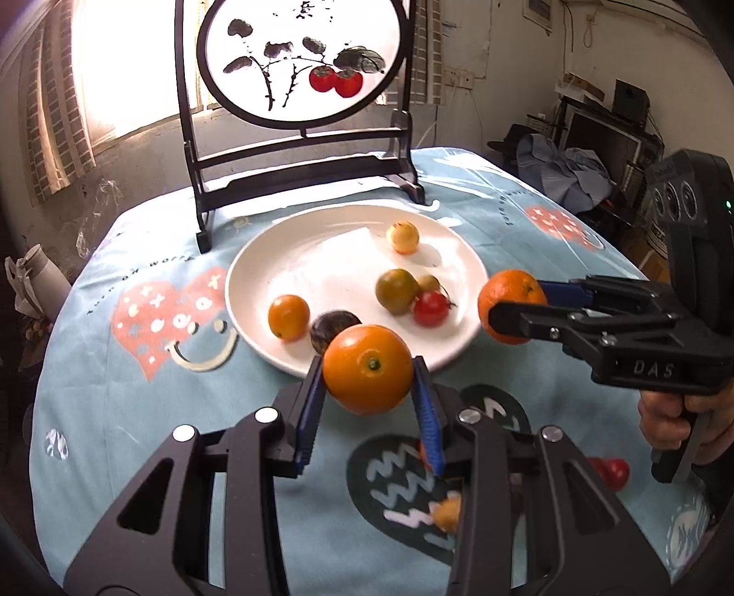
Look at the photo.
The width across the red tomato works out to three centimetres.
Of the red tomato and the black-framed round painted screen, the camera is farther from the black-framed round painted screen.
As the crow flies, the black-framed round painted screen located at (303, 68) to the white plate located at (321, 257) is twenty-eight centimetres.
